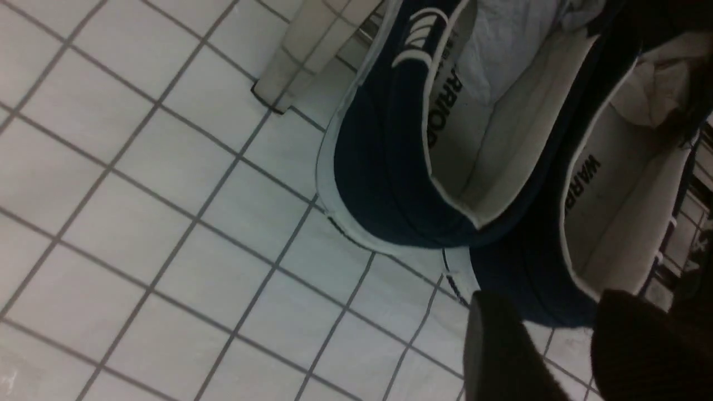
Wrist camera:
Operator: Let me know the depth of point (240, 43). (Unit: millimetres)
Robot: 280 millimetres.
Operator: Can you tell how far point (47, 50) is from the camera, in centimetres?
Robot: 24.5 centimetres.
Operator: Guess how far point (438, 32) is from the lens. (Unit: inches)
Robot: 7.0 inches.
